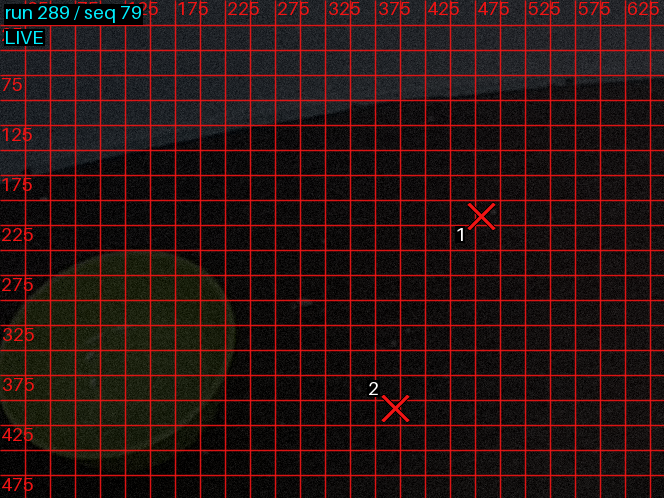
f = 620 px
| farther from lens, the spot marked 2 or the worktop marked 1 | the worktop marked 1 |
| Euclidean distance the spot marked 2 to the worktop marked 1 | 150 millimeters |
